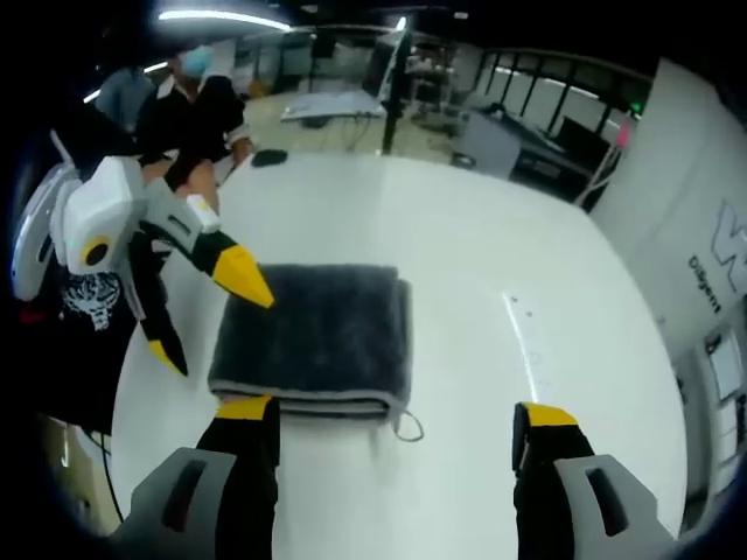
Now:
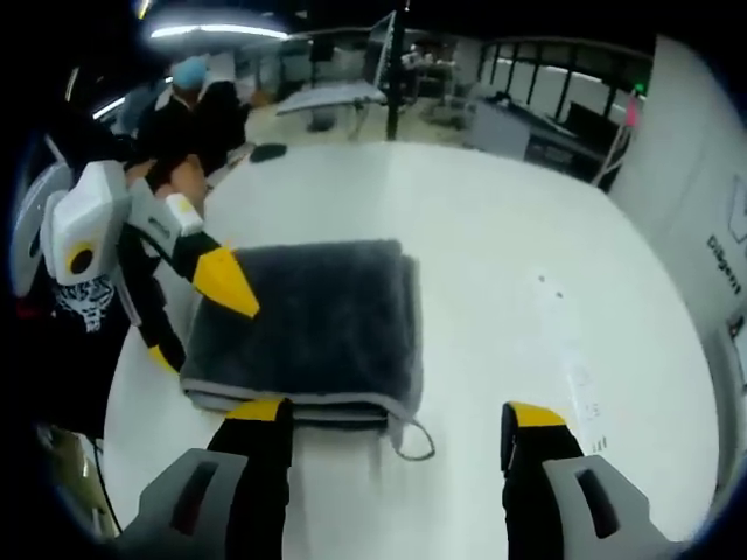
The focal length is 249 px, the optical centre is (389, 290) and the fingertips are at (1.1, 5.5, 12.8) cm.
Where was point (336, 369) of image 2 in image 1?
[345, 371]
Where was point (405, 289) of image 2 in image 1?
[400, 310]
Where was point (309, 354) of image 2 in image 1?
[323, 359]
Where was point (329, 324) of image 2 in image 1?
[339, 336]
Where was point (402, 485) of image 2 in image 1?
[396, 465]
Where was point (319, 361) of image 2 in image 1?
[331, 364]
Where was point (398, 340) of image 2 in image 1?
[395, 349]
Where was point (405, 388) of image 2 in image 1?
[400, 386]
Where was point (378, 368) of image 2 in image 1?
[379, 370]
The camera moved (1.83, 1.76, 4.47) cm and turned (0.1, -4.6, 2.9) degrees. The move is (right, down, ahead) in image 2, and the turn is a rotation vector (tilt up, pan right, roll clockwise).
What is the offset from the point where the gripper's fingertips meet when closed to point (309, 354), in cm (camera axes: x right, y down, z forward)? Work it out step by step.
Match in image 1: (323, 359)
Lens distortion: small
Corrected for the turn = (323, 359) rotated by (-0.1, 4.6, -2.9) degrees = (347, 361)
Parallax in x = 347 - 309 = 38 px
Pixels from centre = 347 - 389 = -42 px
Depth = (focal length * move right - pixels from centre * move ahead) / parallax = (249 * 1.83 - (-42) * 4.47) / 38 = (455.67 - (-187.74)) / 38 = 643.41 / 38 = 16.9 cm
Right of the camera: about -5.7 cm
Down from the camera: about 4.6 cm
Offset = (right, down, depth) - fingertips = (-5.7, 4.6, 16.9) - (1.1, 5.5, 12.8) = (-6.8, -0.9, 4.1) cm
Between the fingers? no
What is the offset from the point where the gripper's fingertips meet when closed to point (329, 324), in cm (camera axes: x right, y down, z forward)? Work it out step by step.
Match in image 1: (339, 336)
Lens distortion: small
Corrected for the turn = (339, 336) rotated by (-0.1, 4.6, -2.9) degrees = (362, 338)
Parallax in x = 362 - 329 = 33 px
Pixels from centre = 362 - 389 = -27 px
Depth = (focal length * move right - pixels from centre * move ahead) / parallax = (249 * 1.83 - (-27) * 4.47) / 33 = (455.67 - (-120.69)) / 33 = 576.36 / 33 = 17.5 cm
Right of the camera = (x - centre x) * depth / focal length = (329 - 389) * 17.5 / 249 = -4.2 cm
Down from the camera = (y - centre y) * depth / focal length = (324 - 290) * 17.5 / 249 = 2.4 cm
Offset = (right, down, depth) - fingertips = (-4.2, 2.4, 17.5) - (1.1, 5.5, 12.8) = (-5.3, -3.1, 4.7) cm
Between the fingers? no
